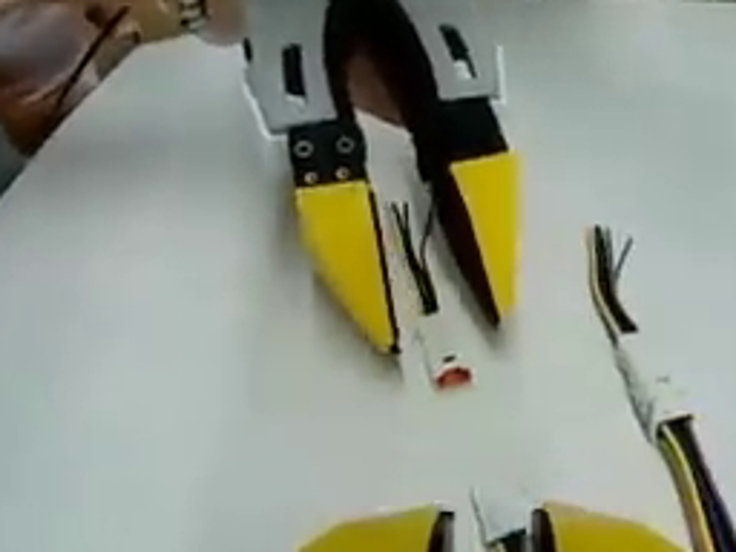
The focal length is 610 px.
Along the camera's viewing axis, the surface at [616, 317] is 6.9 in out.
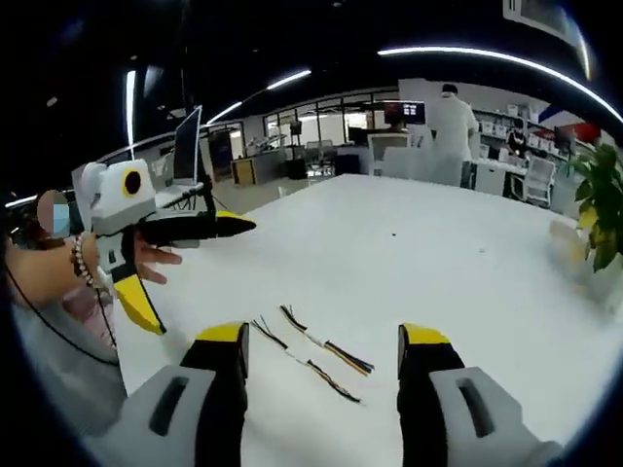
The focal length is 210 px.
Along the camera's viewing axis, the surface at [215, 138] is 197.1 in out.
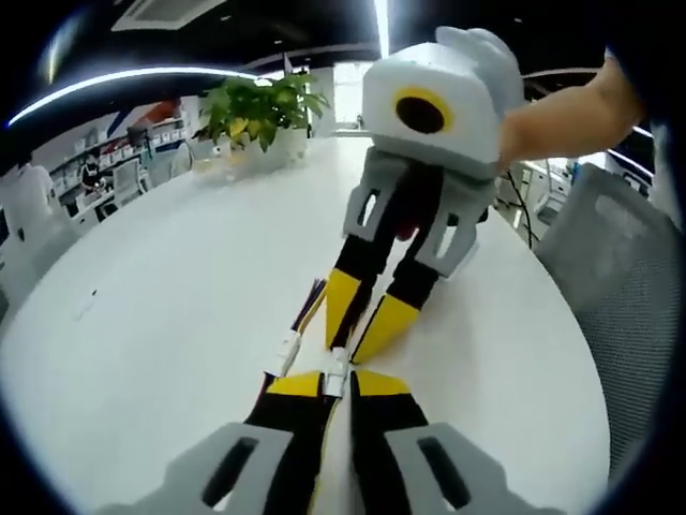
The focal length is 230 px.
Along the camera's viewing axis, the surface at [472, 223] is 4.3 in out.
